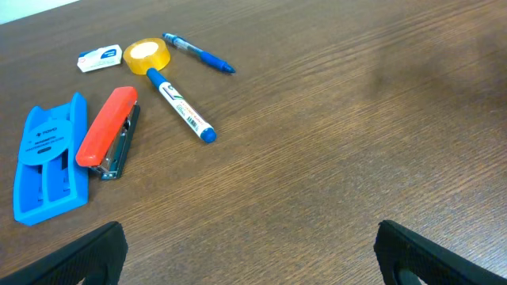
Q: In standard image coordinates, is the x value of the yellow tape roll less than half the image width?
1) no
2) yes
A: 2
Q: Suppose two grippers wait at opposite side edges of the image. Which one, right or left, has the longer reach to the yellow tape roll?
1) left
2) right
A: 2
